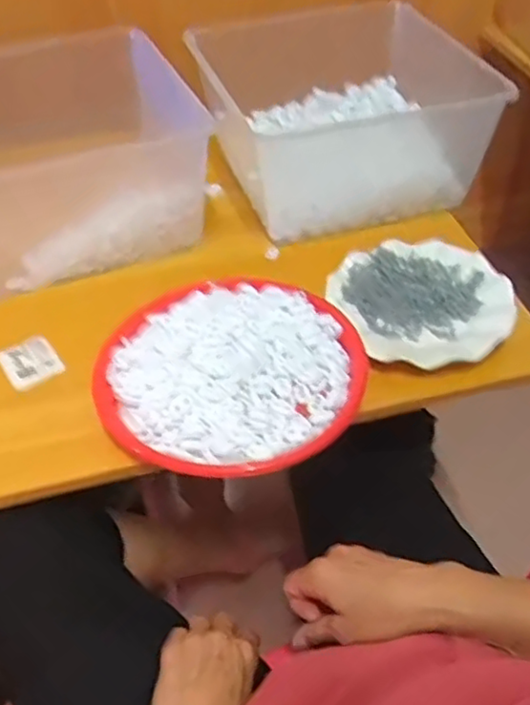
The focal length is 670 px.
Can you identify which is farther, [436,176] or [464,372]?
[436,176]

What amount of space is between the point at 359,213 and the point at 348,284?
129mm

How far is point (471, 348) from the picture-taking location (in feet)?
1.98

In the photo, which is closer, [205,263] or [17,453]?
[17,453]

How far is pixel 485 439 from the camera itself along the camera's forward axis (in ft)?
3.44

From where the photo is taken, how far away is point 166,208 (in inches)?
28.50

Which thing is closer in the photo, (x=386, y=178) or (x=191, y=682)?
(x=191, y=682)

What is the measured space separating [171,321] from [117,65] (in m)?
0.48

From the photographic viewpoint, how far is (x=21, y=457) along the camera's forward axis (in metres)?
0.59

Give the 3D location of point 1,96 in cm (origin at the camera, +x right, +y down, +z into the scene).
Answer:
(-36.8, -35.3, 100.3)

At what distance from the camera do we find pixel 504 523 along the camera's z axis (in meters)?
1.05

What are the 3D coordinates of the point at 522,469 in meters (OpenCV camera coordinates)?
(0.412, 0.189, 1.039)

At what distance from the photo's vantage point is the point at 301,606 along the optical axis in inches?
19.27

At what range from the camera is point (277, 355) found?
60.6cm

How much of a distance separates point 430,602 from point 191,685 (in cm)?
17.5

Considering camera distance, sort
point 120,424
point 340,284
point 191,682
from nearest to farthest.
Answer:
1. point 191,682
2. point 120,424
3. point 340,284

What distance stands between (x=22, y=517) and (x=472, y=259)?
1.611ft

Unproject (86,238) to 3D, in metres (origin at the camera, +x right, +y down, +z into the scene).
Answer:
(-0.182, -0.115, 0.715)

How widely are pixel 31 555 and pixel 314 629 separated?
0.27 m

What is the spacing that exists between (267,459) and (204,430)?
58 millimetres

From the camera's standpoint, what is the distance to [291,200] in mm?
744

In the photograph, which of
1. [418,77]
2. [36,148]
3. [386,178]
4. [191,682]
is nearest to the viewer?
[191,682]

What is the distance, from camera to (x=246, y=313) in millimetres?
620
